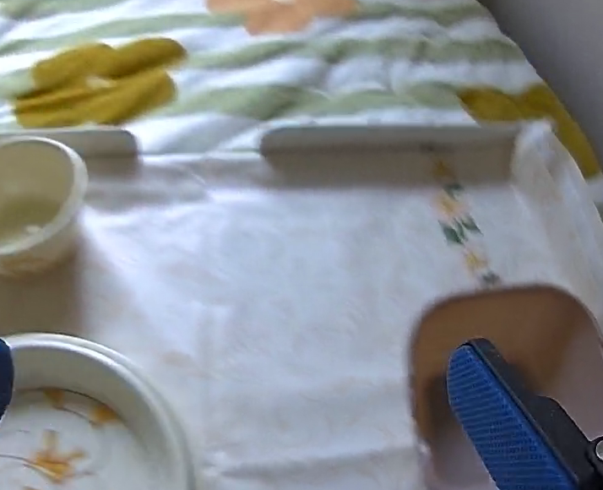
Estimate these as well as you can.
Query: Where along the depth axis is the table at (301, 318), counting from the camera? (Unit: m) Round it.
Result: 0.37 m
Query: Where along the depth axis is pixel (466, 486), counting from the camera? (Unit: m) Round it.
Result: 0.29 m
Query: Where along the depth axis is pixel (558, 74), counting from the camera? (Unit: m) Round it.
Result: 0.99 m
Query: Where along the depth axis is pixel (236, 243), counting from the camera? (Unit: m) Round it.
Result: 0.40 m
Query: Where along the depth axis is pixel (19, 285), counting from the camera? (Unit: m) Round it.
Result: 0.35 m
Query: Where along the depth axis is pixel (465, 324), counting from the camera? (Unit: m) Round it.
Result: 0.32 m
Query: Please tell me the depth of pixel (174, 307) as seen from the camera. (Unit: m) Round it.
Result: 0.36 m
